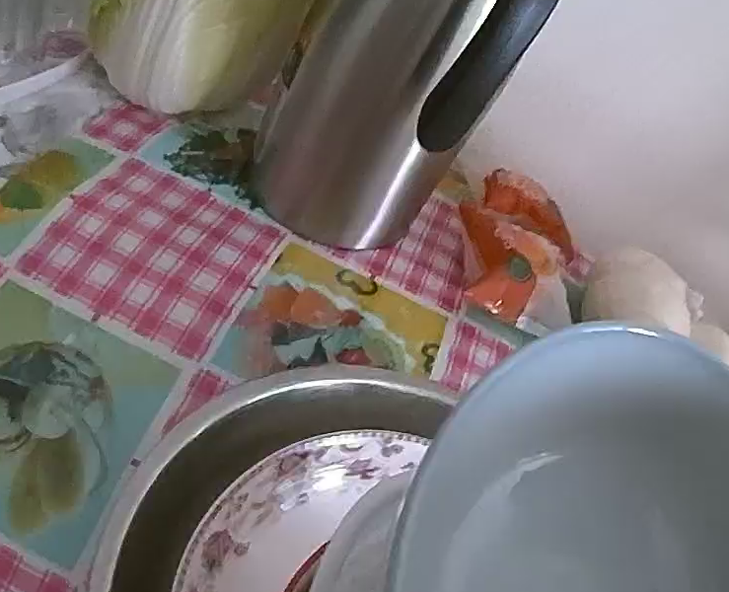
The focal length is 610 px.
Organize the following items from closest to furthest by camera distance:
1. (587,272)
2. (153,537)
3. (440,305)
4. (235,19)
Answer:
(153,537) < (235,19) < (440,305) < (587,272)

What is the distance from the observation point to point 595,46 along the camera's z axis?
1.461 ft

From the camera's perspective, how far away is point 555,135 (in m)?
0.501

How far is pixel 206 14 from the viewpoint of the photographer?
1.087 ft

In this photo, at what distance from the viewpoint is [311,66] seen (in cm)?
33.0

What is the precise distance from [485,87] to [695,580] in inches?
8.52

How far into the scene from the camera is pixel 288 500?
21.9 cm

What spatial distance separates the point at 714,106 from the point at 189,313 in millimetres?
434

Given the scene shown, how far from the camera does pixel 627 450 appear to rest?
12.9 centimetres

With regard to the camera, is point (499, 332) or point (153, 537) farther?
point (499, 332)

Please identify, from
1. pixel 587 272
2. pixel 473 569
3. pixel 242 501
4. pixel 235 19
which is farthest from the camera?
pixel 587 272

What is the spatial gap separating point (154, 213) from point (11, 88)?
0.546 ft

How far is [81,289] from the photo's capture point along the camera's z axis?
294mm

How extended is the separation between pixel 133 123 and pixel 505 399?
0.372 meters

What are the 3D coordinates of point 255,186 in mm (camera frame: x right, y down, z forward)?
(-71, -74, 392)

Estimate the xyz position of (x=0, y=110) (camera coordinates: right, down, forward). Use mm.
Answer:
(-255, -150, 364)

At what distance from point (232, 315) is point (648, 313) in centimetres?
26.7

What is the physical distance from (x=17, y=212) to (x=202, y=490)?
0.220 meters

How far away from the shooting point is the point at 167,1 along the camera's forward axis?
322 mm

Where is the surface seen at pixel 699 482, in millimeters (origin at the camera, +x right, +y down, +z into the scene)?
(81, 41, 125)

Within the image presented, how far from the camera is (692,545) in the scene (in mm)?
124

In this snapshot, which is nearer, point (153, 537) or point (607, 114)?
point (153, 537)

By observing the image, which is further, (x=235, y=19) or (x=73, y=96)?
(x=73, y=96)
